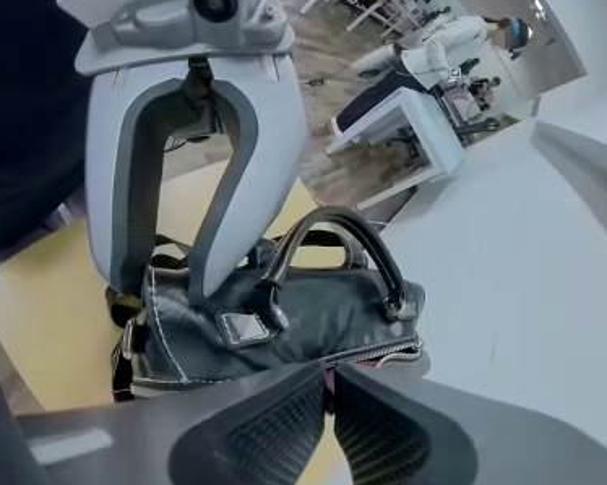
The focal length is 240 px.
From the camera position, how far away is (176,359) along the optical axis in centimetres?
9.1

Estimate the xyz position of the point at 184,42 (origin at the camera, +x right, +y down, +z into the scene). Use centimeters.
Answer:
(-6.7, -10.7, 10.5)

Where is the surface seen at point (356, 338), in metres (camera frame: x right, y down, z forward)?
(0.032, 0.059, 0.142)

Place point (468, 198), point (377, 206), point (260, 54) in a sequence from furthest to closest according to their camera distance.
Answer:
point (377, 206) → point (468, 198) → point (260, 54)

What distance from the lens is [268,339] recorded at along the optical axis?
12.3 centimetres

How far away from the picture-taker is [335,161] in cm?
176.2

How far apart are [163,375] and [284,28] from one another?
0.177 m

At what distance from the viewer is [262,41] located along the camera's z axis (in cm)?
10.8

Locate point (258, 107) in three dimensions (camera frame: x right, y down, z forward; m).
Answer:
(-0.022, -0.065, 0.110)

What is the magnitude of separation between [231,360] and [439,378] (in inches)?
20.76

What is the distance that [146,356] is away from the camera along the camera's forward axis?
9.4 cm

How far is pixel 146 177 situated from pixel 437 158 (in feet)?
4.917

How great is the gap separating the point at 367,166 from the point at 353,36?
6.504ft

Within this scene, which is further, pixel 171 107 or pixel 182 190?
pixel 182 190

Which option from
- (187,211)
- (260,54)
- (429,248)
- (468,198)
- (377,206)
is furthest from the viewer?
(377,206)

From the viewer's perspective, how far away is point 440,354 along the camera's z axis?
0.505 meters

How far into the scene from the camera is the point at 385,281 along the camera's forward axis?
0.607ft

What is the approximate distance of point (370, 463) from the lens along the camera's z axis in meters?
0.061

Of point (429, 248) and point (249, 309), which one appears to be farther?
point (429, 248)

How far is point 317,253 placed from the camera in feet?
1.746

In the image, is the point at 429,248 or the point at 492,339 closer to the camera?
the point at 492,339

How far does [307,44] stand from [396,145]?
134.4cm

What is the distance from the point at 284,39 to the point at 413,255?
3.765 ft
